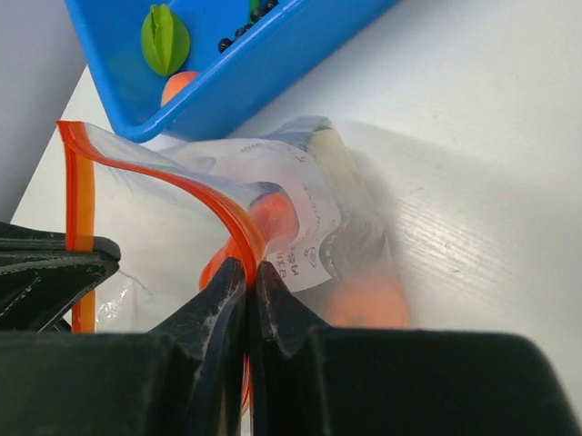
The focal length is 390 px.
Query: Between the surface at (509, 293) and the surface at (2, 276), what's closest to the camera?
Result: Should be the surface at (2, 276).
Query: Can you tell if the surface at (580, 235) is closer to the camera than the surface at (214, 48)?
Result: Yes
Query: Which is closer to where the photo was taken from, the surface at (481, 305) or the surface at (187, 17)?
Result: The surface at (481, 305) is nearer.
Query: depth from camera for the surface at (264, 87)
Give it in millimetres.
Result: About 415 mm.
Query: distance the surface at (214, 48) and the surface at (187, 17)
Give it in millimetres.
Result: Around 77 mm.
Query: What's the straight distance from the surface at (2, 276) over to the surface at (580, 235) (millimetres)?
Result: Best guess: 398 mm.
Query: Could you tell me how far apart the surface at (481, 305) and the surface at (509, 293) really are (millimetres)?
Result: roughly 23 mm
